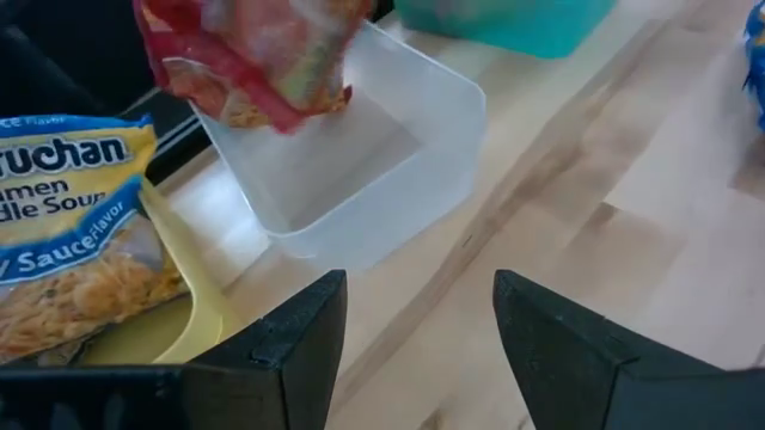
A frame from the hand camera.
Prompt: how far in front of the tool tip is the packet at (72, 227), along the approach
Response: 8.7 cm or so.

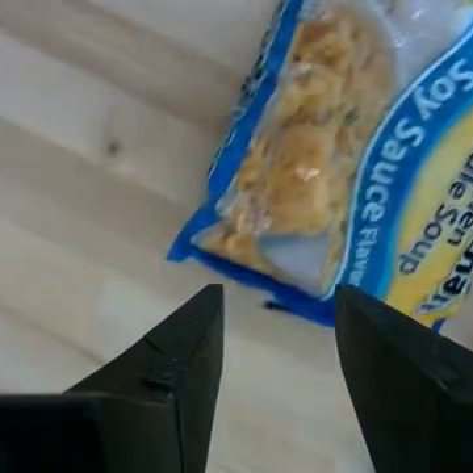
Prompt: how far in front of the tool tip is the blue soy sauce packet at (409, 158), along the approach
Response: 3.9 cm or so.

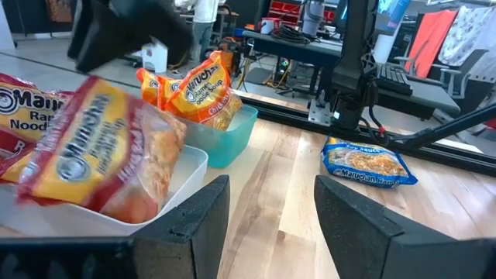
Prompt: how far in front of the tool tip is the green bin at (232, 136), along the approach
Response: 24.0 cm or so.

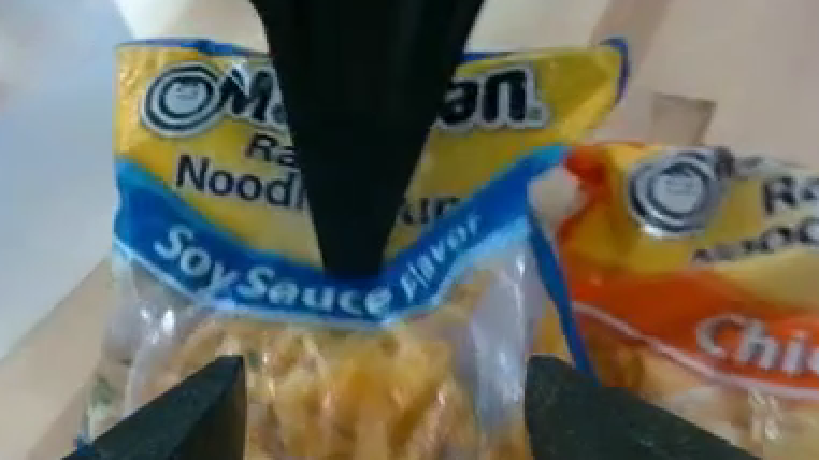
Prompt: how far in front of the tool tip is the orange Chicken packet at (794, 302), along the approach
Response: 1.6 cm or so.

